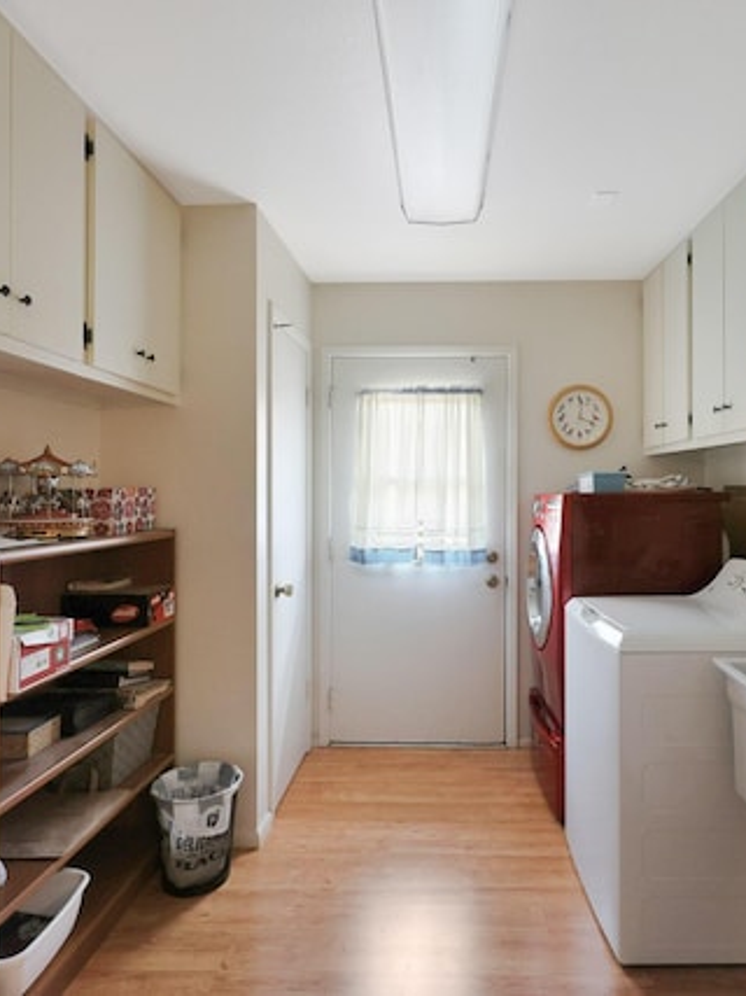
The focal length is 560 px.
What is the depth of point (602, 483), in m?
2.311
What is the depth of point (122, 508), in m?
1.828
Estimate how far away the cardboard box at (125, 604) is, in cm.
189.1
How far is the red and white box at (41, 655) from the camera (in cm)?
139.5
